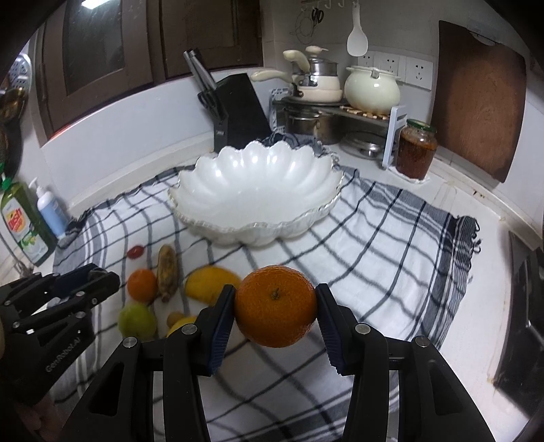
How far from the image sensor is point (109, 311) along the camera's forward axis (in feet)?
0.720

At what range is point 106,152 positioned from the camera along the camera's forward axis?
1.302 ft

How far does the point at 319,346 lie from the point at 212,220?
9.91 inches

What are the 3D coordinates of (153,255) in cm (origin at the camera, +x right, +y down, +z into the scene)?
(-19.6, 3.5, 29.8)

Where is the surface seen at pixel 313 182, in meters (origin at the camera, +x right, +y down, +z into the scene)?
(0.073, -0.097, 0.381)

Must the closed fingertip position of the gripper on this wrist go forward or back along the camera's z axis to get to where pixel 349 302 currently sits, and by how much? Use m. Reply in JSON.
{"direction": "forward", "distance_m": 0.101}

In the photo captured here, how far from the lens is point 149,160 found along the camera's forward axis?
491mm

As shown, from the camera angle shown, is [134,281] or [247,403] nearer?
[247,403]

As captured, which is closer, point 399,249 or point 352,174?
point 399,249

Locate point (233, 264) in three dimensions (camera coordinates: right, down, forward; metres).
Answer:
(-0.057, 0.042, 0.281)

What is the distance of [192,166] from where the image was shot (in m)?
0.491

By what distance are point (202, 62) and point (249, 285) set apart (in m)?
0.510

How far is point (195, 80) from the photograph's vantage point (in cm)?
44.7

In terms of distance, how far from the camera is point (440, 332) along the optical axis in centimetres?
17.1

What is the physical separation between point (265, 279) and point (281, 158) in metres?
0.369

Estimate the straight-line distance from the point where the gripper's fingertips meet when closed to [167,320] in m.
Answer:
0.158

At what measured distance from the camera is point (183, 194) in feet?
1.092

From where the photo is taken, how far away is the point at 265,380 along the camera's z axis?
0.175 meters

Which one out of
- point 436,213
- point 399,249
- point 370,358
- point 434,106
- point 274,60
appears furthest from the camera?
point 274,60

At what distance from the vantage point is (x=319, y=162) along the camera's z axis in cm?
37.6

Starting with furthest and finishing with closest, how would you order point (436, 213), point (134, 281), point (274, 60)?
1. point (274, 60)
2. point (436, 213)
3. point (134, 281)

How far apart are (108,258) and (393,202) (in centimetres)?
55.7

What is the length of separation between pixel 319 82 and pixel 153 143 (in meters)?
0.502

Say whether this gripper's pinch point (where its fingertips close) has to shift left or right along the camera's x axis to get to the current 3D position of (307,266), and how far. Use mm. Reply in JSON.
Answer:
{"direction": "right", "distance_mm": 42}

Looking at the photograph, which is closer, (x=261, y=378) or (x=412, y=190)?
(x=261, y=378)

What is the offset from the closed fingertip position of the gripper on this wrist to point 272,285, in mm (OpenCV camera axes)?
(-2, -11, -28)

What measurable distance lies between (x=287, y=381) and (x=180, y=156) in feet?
1.984
